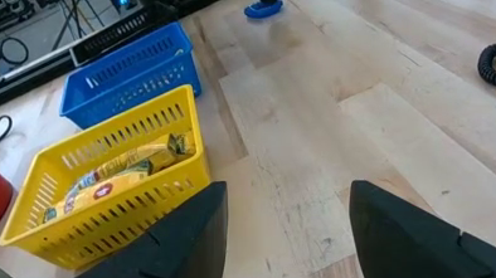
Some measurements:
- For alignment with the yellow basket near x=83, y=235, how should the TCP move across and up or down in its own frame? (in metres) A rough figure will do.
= left by 0.13 and down by 0.12
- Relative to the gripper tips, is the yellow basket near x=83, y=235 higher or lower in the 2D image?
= lower
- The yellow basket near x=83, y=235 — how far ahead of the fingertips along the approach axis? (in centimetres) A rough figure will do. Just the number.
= 15
